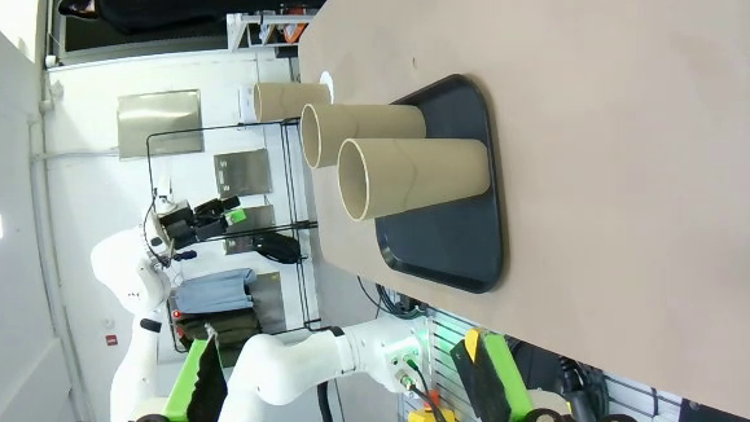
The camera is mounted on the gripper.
### Estimate the physical length of the cup at [389, 177] from the picture. (Unit: cm)
roughly 16.8cm

### Would the cup at [389, 177] make it through a 17cm-wide passage?
yes

### Which has the larger distance to the camera, the cup at [389, 177] or the black tray at [446, 244]?
the black tray

